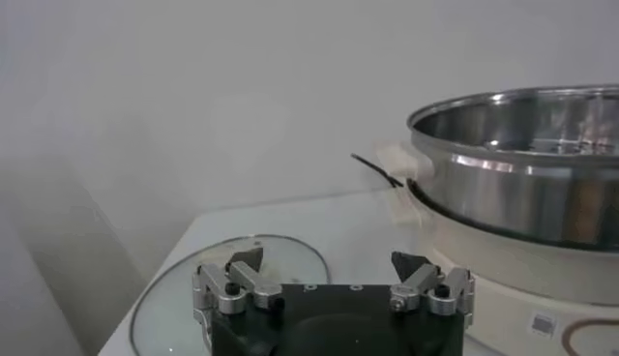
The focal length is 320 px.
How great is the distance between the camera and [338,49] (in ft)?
1.958

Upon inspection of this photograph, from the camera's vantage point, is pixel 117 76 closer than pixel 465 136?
No

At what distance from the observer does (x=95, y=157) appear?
26.36 inches

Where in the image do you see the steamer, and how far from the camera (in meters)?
[542, 323], 0.271 meters

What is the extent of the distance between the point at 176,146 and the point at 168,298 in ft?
1.049

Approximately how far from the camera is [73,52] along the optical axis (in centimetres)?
58.7

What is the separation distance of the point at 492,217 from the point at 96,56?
695 mm

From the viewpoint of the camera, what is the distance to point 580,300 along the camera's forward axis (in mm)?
250

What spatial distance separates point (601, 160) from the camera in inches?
8.12

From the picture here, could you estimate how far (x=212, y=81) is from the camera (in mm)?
616

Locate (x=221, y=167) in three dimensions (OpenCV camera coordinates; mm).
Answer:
(-193, -24, 689)

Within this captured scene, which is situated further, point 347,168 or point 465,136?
point 347,168

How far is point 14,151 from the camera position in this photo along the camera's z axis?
0.657 meters

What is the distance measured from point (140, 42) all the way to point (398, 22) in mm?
476

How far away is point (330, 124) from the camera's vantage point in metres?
0.656

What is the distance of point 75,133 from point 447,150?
711 millimetres

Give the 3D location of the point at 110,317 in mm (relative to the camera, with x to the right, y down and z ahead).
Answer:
(-542, 374, 851)
